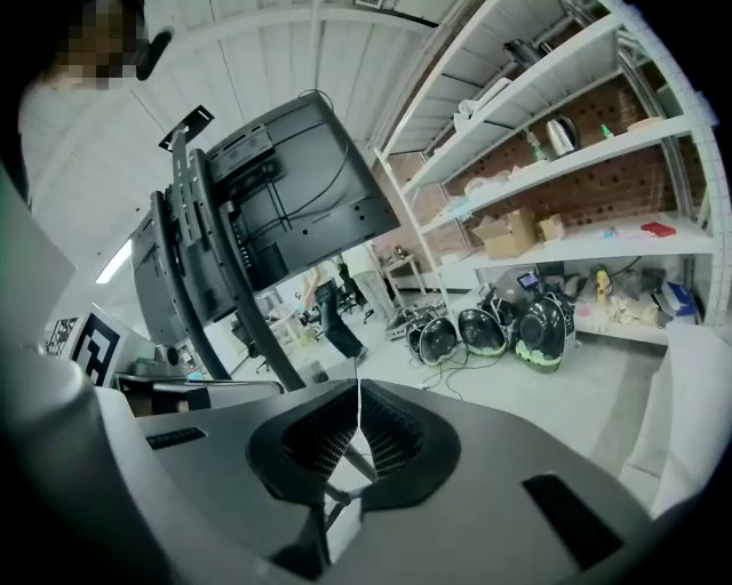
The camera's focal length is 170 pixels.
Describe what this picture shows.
A wide-angle view of a workshop or lab with the back of a large screen on a stand, white shelves holding assorted items, black rounded objects on the floor, and people in the background.
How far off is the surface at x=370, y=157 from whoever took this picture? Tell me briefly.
That's 8.4 ft.
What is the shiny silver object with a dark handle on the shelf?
It looks like a metal electric kettle.
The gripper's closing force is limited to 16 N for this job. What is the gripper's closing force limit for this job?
16 N
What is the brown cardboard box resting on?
A white shelf.
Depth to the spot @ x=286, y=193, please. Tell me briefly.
1.5 ft, roughly.
